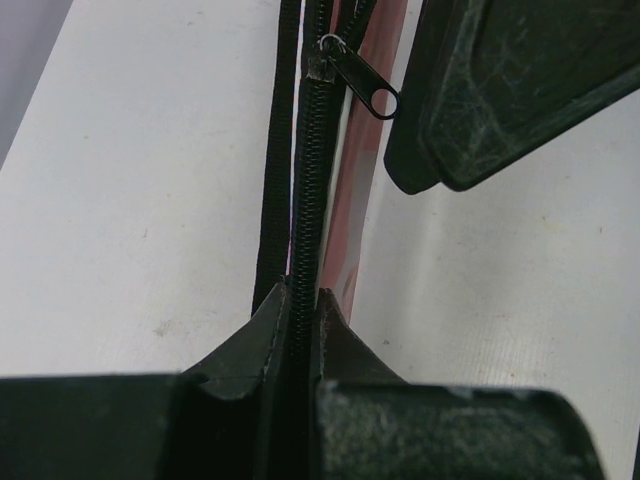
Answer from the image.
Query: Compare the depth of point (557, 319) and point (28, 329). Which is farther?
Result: point (28, 329)
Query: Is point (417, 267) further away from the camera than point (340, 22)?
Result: Yep
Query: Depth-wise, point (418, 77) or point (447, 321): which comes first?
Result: point (418, 77)
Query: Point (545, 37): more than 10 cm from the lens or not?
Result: Nope
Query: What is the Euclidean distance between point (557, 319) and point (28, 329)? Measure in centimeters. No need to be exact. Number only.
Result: 53
